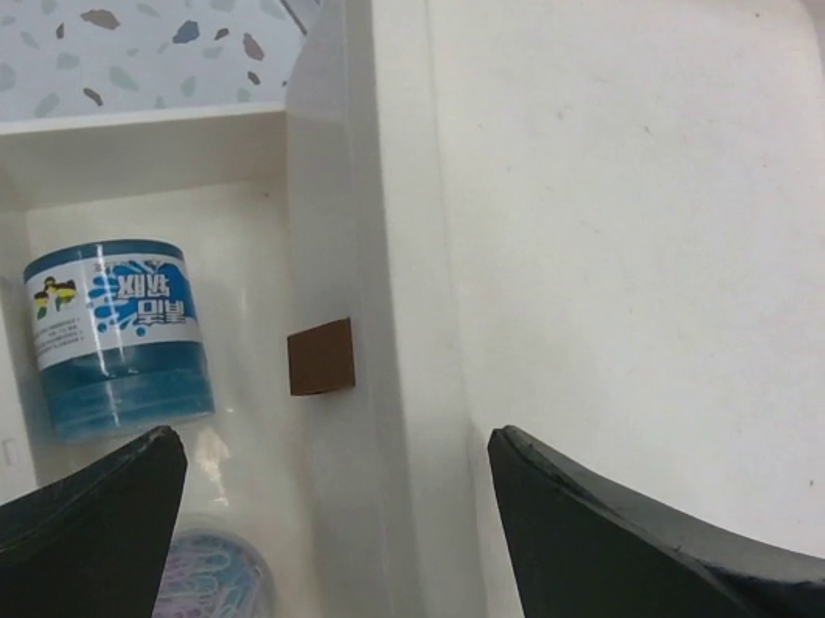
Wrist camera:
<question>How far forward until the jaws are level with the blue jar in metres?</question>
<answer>0.068 m</answer>
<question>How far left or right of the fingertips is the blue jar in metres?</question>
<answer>left 0.081 m</answer>
